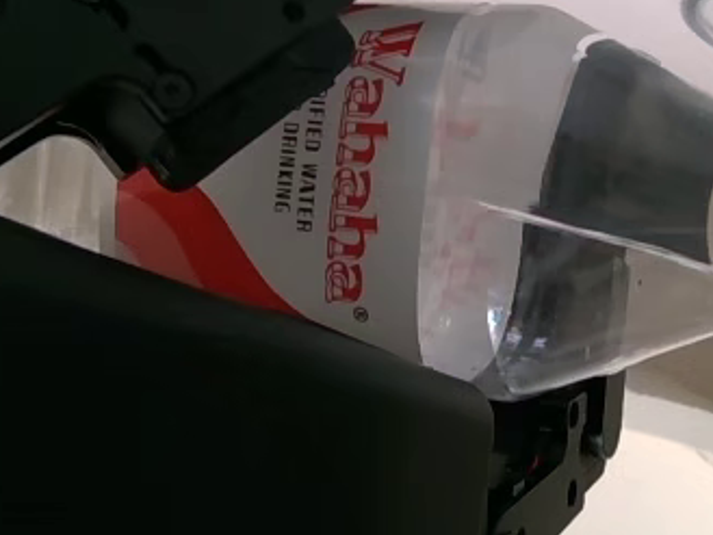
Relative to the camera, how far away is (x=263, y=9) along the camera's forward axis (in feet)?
0.263

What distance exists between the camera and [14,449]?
5.9cm

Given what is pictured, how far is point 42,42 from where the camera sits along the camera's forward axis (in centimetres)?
7.2

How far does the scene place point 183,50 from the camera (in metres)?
0.077

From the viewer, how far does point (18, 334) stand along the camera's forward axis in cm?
5.9

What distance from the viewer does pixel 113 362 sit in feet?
0.206

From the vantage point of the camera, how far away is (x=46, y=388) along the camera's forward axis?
0.198 ft

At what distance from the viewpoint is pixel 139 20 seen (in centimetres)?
7.6

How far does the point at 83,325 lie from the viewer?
6.2 centimetres
